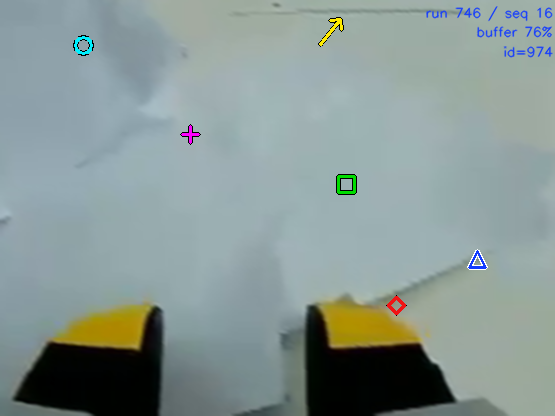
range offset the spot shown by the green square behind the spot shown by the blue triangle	48 millimeters.
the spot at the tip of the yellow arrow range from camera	404 millimeters.
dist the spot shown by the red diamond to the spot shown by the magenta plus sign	170 millimeters.
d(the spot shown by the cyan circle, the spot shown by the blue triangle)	255 millimeters.
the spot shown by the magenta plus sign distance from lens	258 millimeters.
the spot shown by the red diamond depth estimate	143 millimeters.
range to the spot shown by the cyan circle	241 millimeters.
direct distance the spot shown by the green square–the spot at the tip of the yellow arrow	276 millimeters.
